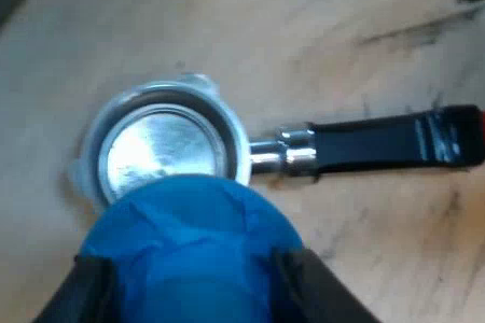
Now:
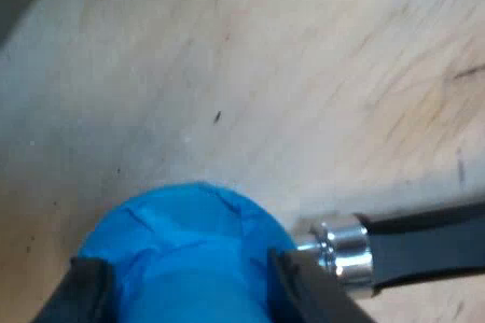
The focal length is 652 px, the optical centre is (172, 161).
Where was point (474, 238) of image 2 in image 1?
[365, 146]
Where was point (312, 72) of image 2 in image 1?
[253, 35]
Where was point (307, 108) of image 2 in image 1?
[249, 60]
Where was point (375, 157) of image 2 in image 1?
[300, 99]
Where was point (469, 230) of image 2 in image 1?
[361, 141]
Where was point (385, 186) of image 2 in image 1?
[307, 120]
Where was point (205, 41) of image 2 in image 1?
[174, 9]
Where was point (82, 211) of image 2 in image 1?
[77, 126]
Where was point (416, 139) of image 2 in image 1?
[332, 87]
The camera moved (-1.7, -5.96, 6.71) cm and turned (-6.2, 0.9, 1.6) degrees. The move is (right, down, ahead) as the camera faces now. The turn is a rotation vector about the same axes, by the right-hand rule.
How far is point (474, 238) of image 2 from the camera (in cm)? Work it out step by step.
Same point in image 1: (365, 146)
Lens distortion: small
Without the rotation = (365, 146) rotated by (6.2, -0.9, -1.6) degrees = (354, 70)
Disparity in y = 70 - 238 = -168 px
Pixels from centre = 70 - 161 = -91 px
Depth = (focal length * move down - pixels from centre * move ahead) / disparity = (652 * (-5.96) - (-91) * 6.71) / (-168) = (-3885.92 - (-610.61)) / (-168) = -3275.31 / (-168) = 19.5 cm
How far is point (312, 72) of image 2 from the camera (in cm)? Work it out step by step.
Same point in image 1: (253, 35)
Lens distortion: small
Without the rotation = (253, 35) rotated by (6.2, -0.9, -1.6) degrees = (240, -42)
Disparity in y = -42 - 72 = -114 px
Pixels from centre = -42 - 161 = -203 px
Depth = (focal length * move down - pixels from centre * move ahead) / disparity = (652 * (-5.96) - (-203) * 6.71) / (-114) = (-3885.92 - (-1362.13)) / (-114) = -2523.79 / (-114) = 22.1 cm
